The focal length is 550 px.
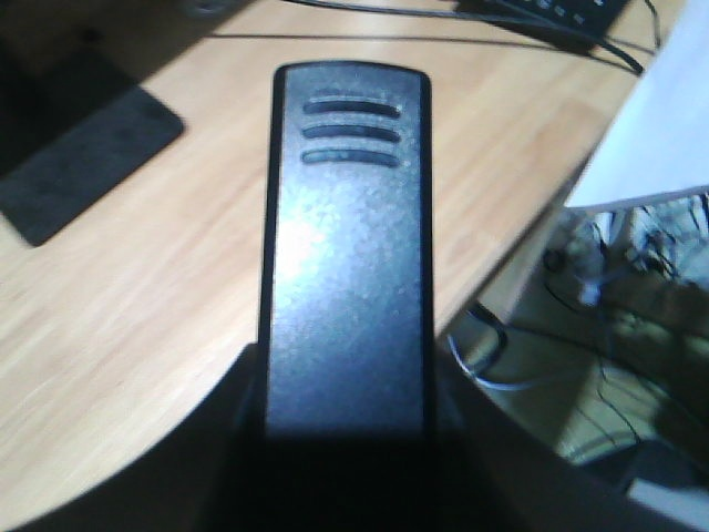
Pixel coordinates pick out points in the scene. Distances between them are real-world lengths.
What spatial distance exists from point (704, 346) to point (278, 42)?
112.9 centimetres

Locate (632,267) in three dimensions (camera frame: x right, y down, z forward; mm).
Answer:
(652, 54, 1233)

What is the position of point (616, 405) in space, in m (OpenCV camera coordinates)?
(0.565, 0.331, 1.130)

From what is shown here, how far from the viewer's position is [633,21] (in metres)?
0.534

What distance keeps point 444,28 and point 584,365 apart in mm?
878

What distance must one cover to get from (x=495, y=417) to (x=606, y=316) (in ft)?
4.163

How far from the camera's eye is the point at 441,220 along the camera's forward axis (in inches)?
17.53

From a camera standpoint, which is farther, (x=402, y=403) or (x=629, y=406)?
(x=629, y=406)

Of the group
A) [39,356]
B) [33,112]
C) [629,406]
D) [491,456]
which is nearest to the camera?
[491,456]

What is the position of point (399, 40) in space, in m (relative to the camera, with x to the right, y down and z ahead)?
(0.061, -0.210, 0.566)

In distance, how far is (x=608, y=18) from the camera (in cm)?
51.8

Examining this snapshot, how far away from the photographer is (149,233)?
46.8cm

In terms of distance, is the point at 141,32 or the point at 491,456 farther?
the point at 141,32

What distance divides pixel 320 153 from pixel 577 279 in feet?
4.160

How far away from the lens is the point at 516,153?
0.472 metres

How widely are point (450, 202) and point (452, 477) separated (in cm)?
39.4

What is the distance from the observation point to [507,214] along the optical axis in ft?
1.450

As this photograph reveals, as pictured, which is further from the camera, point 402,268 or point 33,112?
point 33,112

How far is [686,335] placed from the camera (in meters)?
1.174

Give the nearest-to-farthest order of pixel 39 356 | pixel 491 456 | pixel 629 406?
1. pixel 491 456
2. pixel 39 356
3. pixel 629 406

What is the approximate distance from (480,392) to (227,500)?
0.046m

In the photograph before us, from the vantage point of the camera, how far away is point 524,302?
121.9cm

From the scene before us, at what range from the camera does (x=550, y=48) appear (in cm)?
53.3
